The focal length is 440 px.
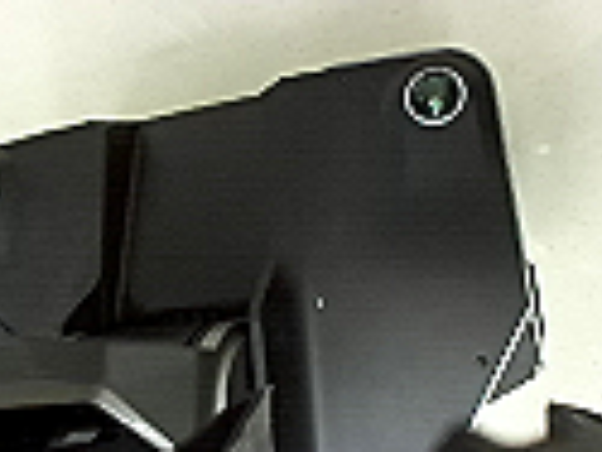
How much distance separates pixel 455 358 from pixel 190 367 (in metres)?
0.211

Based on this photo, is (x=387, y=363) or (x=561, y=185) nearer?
(x=387, y=363)

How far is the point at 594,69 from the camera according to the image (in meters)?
0.575

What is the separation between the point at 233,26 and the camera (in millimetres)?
774

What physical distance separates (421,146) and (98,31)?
2.461 ft

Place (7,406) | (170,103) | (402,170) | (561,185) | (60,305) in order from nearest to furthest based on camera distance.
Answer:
1. (7,406)
2. (402,170)
3. (60,305)
4. (561,185)
5. (170,103)

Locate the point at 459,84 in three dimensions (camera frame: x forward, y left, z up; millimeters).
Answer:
(375, -142, 127)

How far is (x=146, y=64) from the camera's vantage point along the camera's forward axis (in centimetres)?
82.7

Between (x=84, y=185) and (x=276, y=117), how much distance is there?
0.238 meters

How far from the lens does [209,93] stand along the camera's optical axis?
2.566 ft

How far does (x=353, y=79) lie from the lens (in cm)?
41.1

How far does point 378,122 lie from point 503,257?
0.541ft

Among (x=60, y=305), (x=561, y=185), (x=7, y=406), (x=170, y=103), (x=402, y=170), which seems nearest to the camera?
(x=7, y=406)

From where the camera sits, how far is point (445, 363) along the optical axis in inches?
13.93

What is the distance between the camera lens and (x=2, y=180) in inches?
21.53

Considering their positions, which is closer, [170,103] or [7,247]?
[7,247]

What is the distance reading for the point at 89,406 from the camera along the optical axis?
12.75 inches

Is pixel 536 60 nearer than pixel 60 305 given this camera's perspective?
No

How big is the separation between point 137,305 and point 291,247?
201mm

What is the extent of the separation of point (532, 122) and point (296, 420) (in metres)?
0.515

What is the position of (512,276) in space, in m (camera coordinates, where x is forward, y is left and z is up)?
(0.349, -0.178, -0.043)

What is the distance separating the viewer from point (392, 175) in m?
0.389

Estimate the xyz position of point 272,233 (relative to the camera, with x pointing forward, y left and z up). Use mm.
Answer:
(409, 26, -7)
